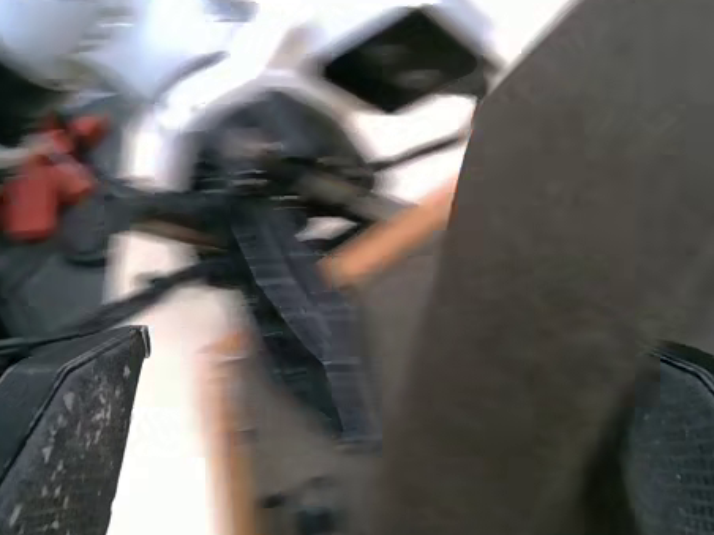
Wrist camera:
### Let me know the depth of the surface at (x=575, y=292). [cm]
Estimated at 8.9 cm.

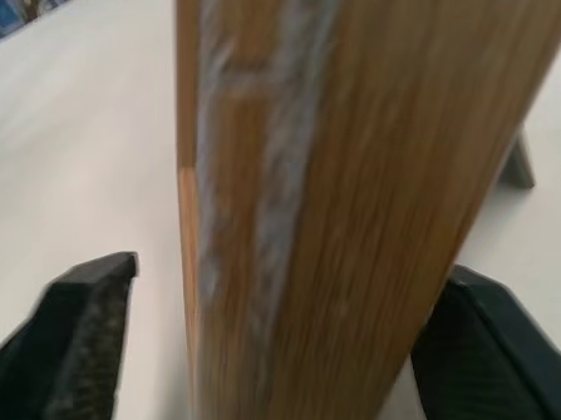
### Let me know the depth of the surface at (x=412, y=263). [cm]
Estimated at 6.2 cm.

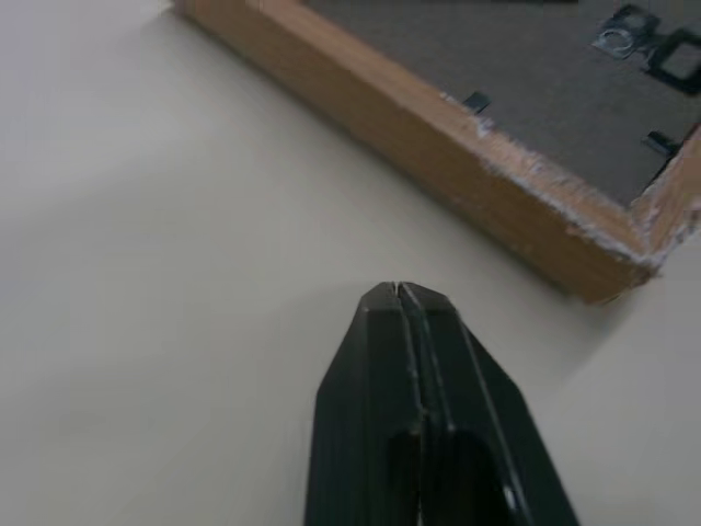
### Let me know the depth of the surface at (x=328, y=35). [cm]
Estimated at 11.5 cm.

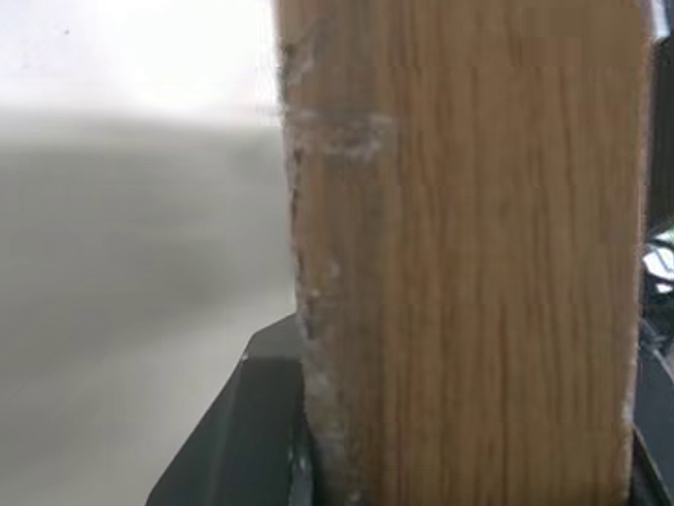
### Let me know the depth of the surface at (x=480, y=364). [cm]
Estimated at 5.8 cm.

